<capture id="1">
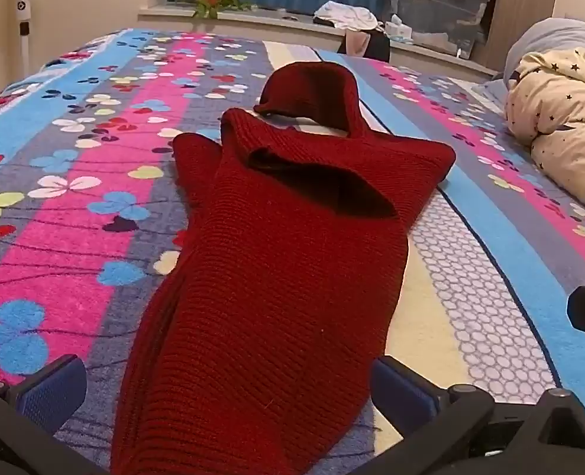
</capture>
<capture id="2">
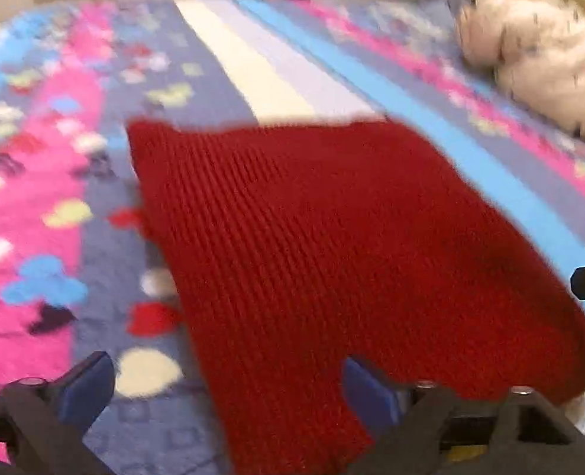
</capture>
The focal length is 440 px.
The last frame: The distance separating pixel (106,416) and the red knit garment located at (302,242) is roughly 0.151 metres.
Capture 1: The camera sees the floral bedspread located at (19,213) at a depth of 0.397 metres.
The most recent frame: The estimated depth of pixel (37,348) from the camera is 0.248 metres.
